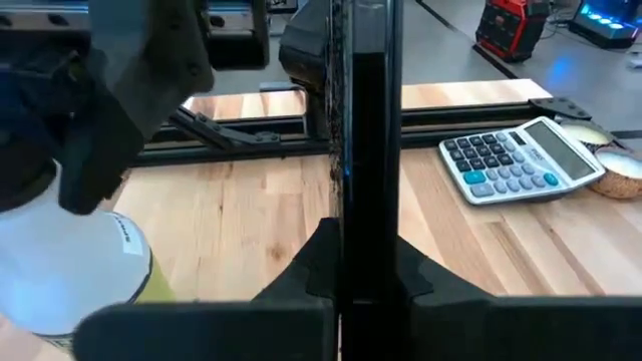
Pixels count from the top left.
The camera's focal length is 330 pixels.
(1) Check whether the width of the calculator at (523, 163) is under 7 cm. Yes or no?
Solution: no
